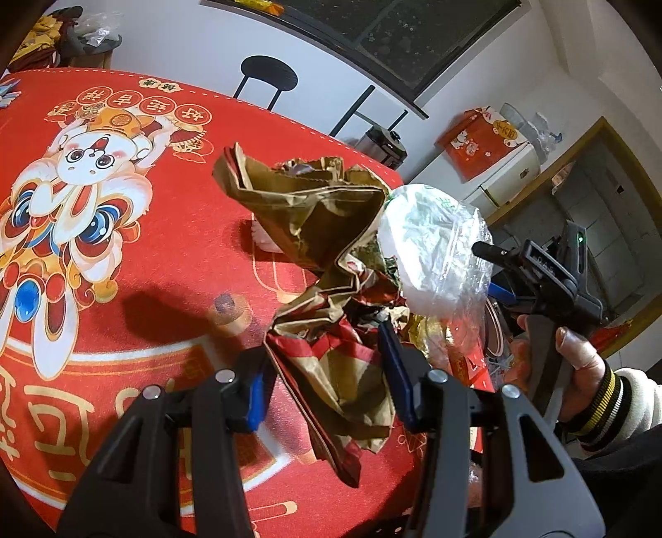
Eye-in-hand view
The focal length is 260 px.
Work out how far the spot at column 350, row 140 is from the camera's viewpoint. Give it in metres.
1.561 m

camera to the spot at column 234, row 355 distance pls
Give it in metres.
0.201 m

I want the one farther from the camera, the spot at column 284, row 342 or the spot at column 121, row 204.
the spot at column 121, row 204

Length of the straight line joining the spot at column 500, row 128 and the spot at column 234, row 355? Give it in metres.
1.954 m

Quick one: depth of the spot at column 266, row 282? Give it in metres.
0.264 m

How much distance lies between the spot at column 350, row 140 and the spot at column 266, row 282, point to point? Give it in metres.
1.571 m

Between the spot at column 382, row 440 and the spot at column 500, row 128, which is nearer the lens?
the spot at column 382, row 440

